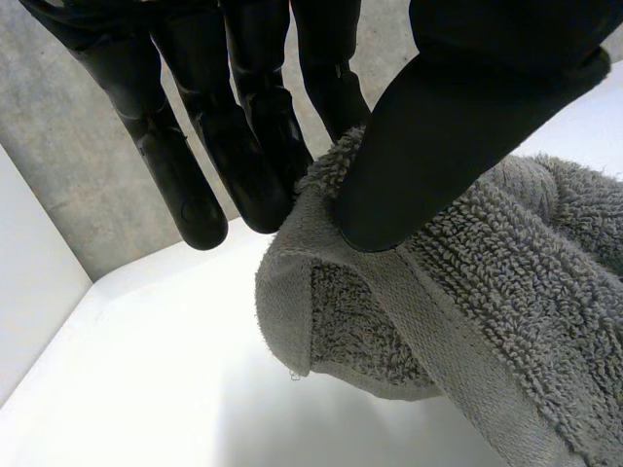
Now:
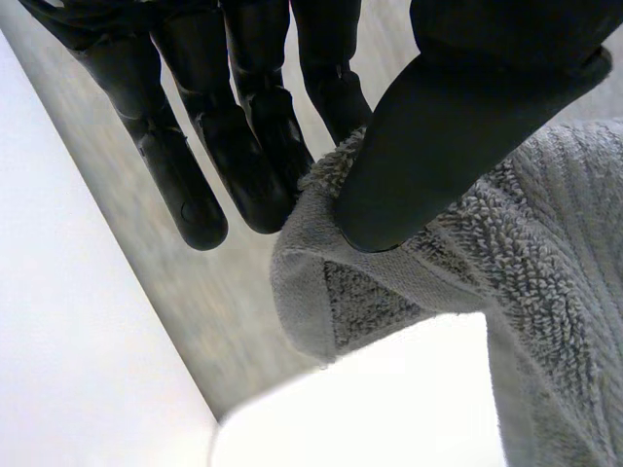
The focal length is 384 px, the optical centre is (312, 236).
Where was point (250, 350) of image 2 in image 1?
[128, 208]
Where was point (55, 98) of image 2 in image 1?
out of view
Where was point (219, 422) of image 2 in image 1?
[94, 282]
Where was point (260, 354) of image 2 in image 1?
[140, 213]
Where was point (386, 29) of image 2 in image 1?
out of view
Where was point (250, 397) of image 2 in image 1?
[130, 259]
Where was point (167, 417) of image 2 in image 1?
[14, 259]
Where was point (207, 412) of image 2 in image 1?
[79, 269]
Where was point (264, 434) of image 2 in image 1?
[131, 284]
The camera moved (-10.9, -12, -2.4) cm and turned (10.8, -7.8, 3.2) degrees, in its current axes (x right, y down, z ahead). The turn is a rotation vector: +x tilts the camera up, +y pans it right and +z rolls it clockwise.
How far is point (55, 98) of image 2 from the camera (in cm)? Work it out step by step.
Match in image 1: out of view, so can't triangulate
Depth ≈ 63.2 cm
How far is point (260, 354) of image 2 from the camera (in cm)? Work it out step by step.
Match in image 1: (140, 213)
Lens distortion: small
Without the rotation = (140, 213) rotated by (-10.8, 7.8, -3.2) degrees = (199, 293)
Disparity in x = 199 - 260 = -61 px
Pixels from centre = 199 - 312 = -113 px
Depth = (focal length × move right - pixels from centre × move ahead) / disparity = (384 × (-10.9) - (-113) × (-2.4)) / (-61) = (-4185.6 - 271.2) / (-61) = -4456.8 / (-61) = 73.1 cm
